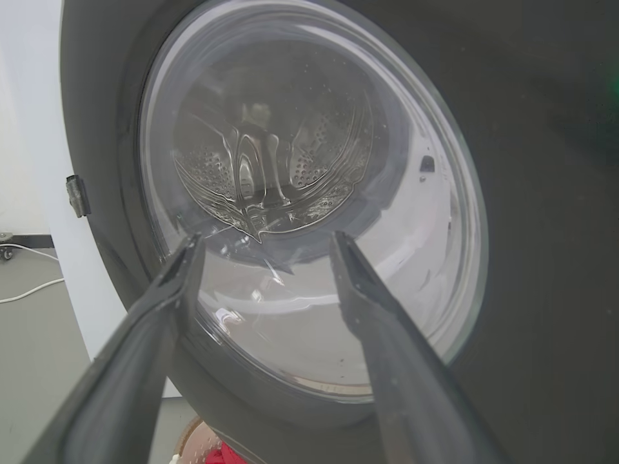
Prompt: Estimate the true distance between the spot at pixel (x=20, y=394) and the spot at pixel (x=17, y=326). Answer in m. No need to be exact. Format: JSON
Response: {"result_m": 0.23}

Prompt: the spot at pixel (x=6, y=387) or the spot at pixel (x=15, y=285) nearer to camera
Format: JSON
Response: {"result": "spot at pixel (x=6, y=387)"}

Prompt: What's the camera's distance to the spot at pixel (x=26, y=131)? Answer in m. No need to be exact. Format: JSON
Response: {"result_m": 0.31}

Prompt: How far off is the spot at pixel (x=62, y=247) from the spot at pixel (x=15, y=285)? Answer in m. No need to be exact. Format: JSON
Response: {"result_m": 0.71}

Prompt: So how far away from us is the spot at pixel (x=20, y=394) in this picture? Answer in m. No need to be exact. Format: JSON
Response: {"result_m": 0.57}

Prompt: camera to the spot at pixel (x=35, y=280) distance pls
Answer in m. No need to be exact. Format: JSON
Response: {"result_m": 0.86}

Prompt: Could you estimate how far the spot at pixel (x=62, y=247) is from the camera? Answer in m. No need to be exact. Format: JSON
Response: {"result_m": 0.39}

Prompt: Camera distance of the spot at pixel (x=17, y=326)? Answer in m. No need to be exact. Format: JSON
Response: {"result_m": 0.71}

